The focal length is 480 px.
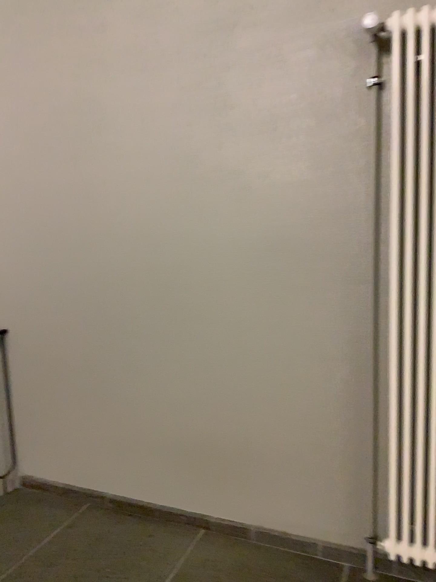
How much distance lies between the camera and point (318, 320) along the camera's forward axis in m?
1.98

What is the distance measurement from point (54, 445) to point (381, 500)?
68.3 inches

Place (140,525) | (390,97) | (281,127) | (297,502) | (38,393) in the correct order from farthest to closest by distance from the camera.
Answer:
(38,393) → (140,525) → (297,502) → (281,127) → (390,97)

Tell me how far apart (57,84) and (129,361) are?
1.41m

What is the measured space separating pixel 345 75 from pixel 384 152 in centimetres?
35

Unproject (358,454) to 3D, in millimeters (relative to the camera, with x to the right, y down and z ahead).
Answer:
(582, 698, 1980)

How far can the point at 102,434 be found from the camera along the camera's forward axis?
2.54 meters

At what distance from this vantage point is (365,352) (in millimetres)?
1922

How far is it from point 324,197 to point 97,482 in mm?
1885

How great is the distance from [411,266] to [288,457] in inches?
38.7

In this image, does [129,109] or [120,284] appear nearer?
[129,109]

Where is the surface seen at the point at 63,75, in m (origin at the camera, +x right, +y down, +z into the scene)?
(-0.74, -1.01, 2.33)

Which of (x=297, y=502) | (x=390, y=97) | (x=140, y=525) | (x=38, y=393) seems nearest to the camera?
(x=390, y=97)

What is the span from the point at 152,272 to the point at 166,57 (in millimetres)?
957

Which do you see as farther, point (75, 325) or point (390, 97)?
point (75, 325)

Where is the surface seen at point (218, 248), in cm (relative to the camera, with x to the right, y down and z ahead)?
(0, -16, 212)

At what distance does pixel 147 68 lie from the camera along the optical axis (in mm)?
2146

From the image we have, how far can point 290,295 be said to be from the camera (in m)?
2.02

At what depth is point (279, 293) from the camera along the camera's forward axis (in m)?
2.04

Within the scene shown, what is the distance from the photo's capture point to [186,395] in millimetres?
2293

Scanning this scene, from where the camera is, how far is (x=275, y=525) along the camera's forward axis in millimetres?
2186

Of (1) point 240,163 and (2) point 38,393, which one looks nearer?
(1) point 240,163

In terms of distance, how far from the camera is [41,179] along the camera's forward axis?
8.13 feet
